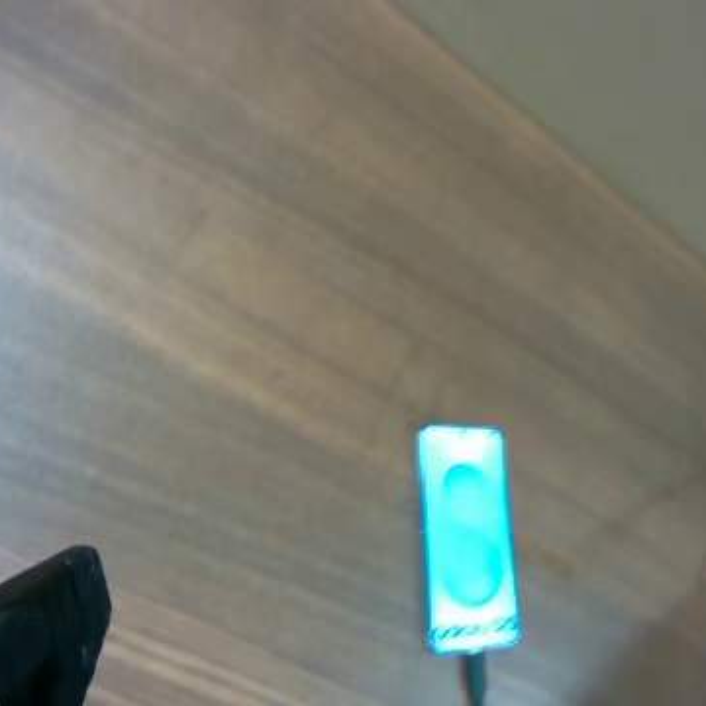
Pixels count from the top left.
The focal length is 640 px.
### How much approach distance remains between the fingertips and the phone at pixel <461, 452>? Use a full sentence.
The remaining forward travel before the fingers are even with the phone at pixel <461, 452> is 293 millimeters.

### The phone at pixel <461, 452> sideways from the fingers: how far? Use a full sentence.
The horizontal offset in the image from the tool tip to the phone at pixel <461, 452> is 28 millimeters right.

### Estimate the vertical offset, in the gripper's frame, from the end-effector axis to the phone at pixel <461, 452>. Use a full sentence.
For the arm to point straight at the phone at pixel <461, 452>, its up/down shift in the gripper's frame is 181 millimeters down.

